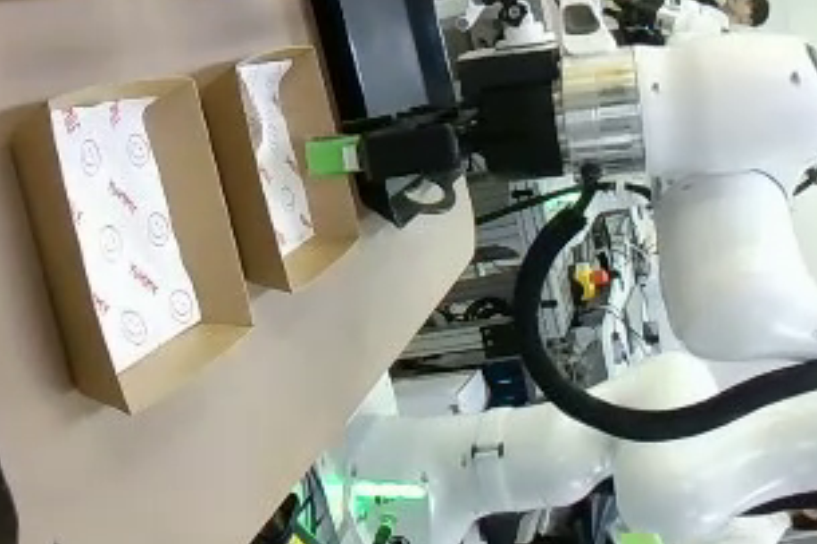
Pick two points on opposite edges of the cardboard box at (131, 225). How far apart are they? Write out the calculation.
Real size: about 15.5 cm
Edges: (97, 87), (172, 388)
Apparent size = sqrt((172 - 97)^2 + (388 - 87)^2) = 310 px
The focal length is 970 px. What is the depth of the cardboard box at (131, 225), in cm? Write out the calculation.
Depth = focal length * real size / apparent size = 970 * 15.5 / 310 = 48.5 cm
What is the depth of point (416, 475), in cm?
99.6
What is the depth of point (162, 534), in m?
0.467
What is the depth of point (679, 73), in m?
0.579
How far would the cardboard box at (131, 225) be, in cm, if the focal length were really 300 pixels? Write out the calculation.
Depth = focal length * real size / apparent size = 300 * 15.5 / 310 = 15.0 cm
